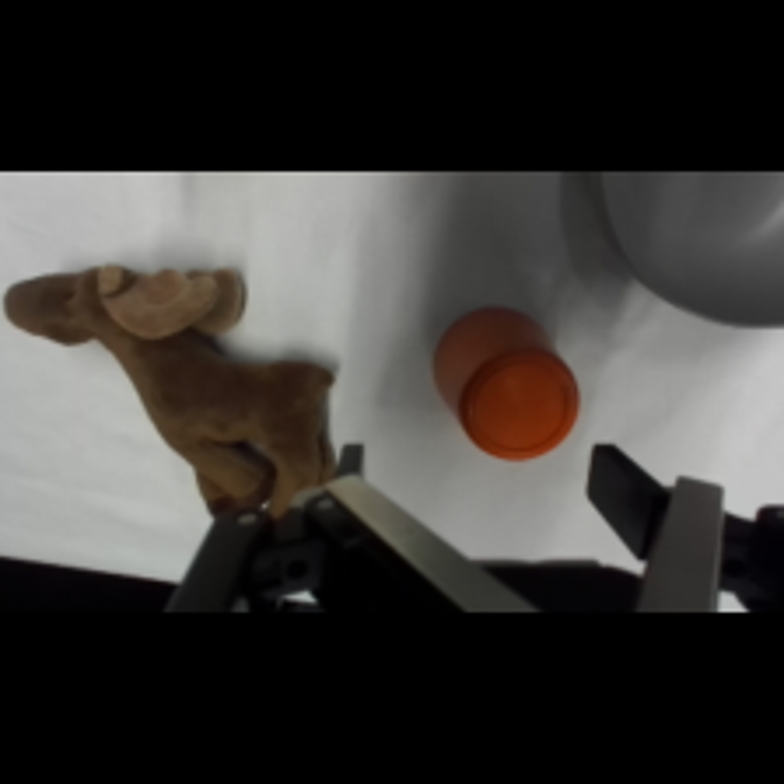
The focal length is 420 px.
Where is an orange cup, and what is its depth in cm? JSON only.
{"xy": [495, 369], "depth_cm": 20.7}
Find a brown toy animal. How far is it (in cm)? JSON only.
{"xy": [208, 407], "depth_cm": 24.3}
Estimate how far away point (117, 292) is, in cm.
22.1
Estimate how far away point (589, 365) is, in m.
0.276
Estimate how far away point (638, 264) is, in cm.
23.1
